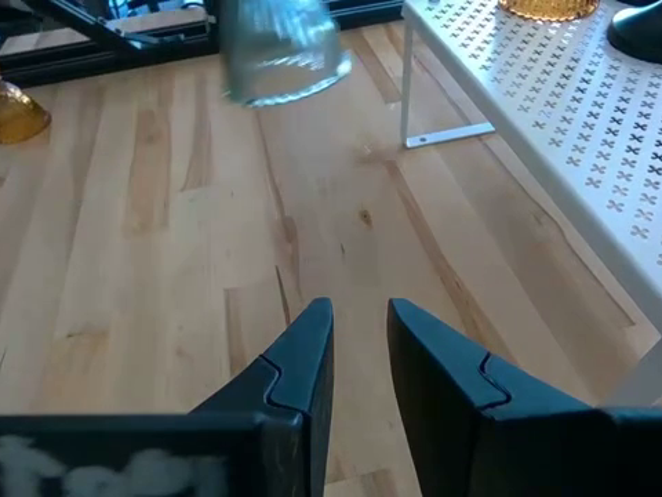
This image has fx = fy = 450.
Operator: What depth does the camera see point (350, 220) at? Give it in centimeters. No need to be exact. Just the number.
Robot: 39
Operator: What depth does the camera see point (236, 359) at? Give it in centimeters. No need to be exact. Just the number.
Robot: 32
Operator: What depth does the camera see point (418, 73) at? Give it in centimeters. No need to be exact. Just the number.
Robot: 54
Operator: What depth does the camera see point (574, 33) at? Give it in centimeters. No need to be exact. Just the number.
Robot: 30
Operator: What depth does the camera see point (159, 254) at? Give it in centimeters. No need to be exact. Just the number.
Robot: 38
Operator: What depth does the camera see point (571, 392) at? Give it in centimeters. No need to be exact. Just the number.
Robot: 29
